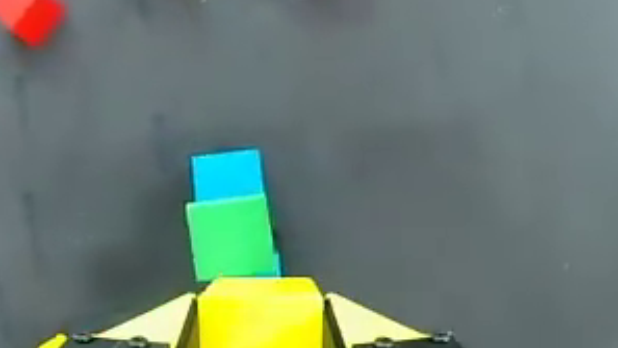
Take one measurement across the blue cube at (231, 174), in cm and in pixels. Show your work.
Real span ≈ 3.0 cm
Edges: (194, 178), (260, 171)
Apparent span = √((260 - 194)² + (178 - 171)²) = 66 px
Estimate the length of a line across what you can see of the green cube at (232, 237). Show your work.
Real span ≈ 3.0 cm
Edges: (191, 243), (272, 233)
Apparent span = √((272 - 191)² + (243 - 233)²) = 82 px
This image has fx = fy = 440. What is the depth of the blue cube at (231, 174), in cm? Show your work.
Distance = focal length × real span / apparent span = 440 × 3.0 / 66 = 20.0 cm
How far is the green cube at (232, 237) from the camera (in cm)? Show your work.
Distance = focal length × real span / apparent span = 440 × 3.0 / 82 = 16.1 cm
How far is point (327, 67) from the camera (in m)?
0.233
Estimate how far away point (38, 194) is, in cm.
22.3
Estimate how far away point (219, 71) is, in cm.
23.4
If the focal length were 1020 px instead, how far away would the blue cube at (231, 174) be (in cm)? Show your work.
Distance = focal length × real span / apparent span = 1020 × 3.0 / 66 = 46.4 cm
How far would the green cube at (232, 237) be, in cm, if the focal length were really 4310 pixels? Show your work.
Distance = focal length × real span / apparent span = 4310 × 3.0 / 82 = 157.7 cm
